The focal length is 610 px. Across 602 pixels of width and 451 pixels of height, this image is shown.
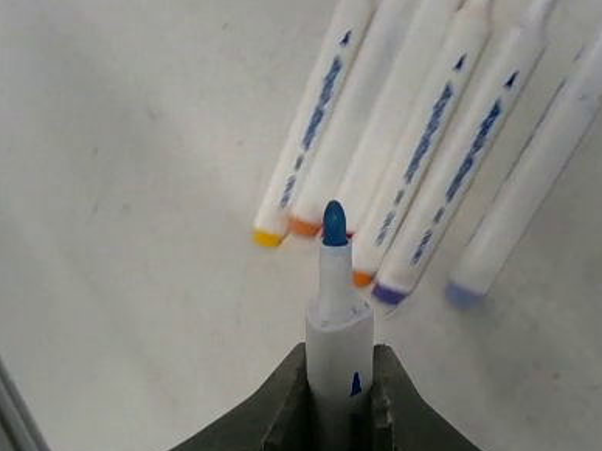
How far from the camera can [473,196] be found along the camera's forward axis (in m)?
0.196

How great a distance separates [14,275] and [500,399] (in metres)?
0.283

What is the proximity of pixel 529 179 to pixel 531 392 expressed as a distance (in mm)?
67

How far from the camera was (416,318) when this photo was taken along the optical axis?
0.206m

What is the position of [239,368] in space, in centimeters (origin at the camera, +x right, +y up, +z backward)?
(-2.5, -6.0, -25.4)

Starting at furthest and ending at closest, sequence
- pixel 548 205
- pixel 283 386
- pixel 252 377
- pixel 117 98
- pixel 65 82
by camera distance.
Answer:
1. pixel 65 82
2. pixel 117 98
3. pixel 252 377
4. pixel 548 205
5. pixel 283 386

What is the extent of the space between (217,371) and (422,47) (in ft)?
0.506

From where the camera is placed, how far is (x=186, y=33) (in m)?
0.279

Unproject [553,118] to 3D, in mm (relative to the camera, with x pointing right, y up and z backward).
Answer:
(77, 33, -182)

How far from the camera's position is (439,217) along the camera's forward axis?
0.198m

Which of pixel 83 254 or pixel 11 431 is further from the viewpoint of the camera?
pixel 11 431

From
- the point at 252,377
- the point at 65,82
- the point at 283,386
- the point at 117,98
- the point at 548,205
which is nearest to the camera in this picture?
the point at 283,386

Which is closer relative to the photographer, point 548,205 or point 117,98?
point 548,205

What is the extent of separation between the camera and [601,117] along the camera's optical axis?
0.569 ft

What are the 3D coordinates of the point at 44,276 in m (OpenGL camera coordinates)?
(-0.136, -0.028, -0.340)

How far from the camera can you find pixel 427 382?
7.96 inches

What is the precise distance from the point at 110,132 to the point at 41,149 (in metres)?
0.058

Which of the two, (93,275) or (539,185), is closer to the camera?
(539,185)

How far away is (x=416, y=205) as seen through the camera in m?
0.201

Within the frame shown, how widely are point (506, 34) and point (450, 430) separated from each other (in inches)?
5.48

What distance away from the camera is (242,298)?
0.835 ft

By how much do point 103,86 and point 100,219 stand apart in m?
0.064

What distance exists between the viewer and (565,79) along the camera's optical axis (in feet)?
0.591
